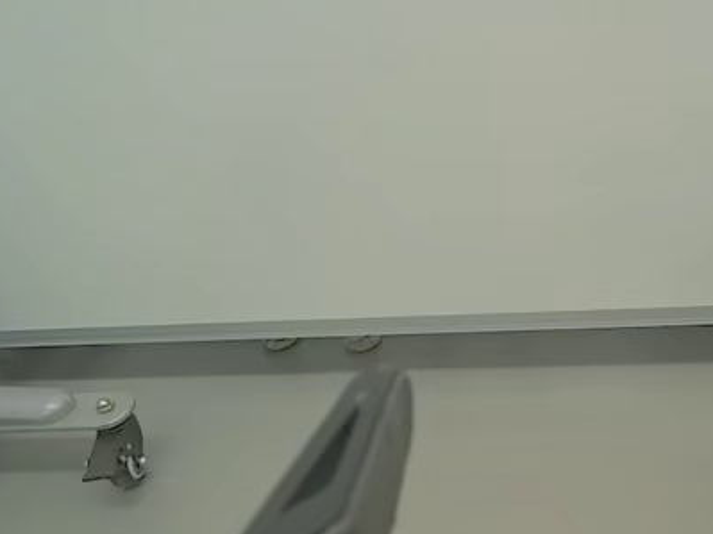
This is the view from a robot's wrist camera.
For my depth test, please say which of the point at (633, 306) and the point at (645, 15) is the farther object. -> the point at (633, 306)
Quick one: depth of the point at (433, 356)? -> 35.7 inches
Would the point at (209, 45) be more than 52 inches from the camera in this shot? -> no
Which lies at the greater depth: the point at (535, 340) or the point at (663, 172)? -> the point at (535, 340)
How far is the point at (501, 365) from me, looking through this camera? -> 34.2 inches
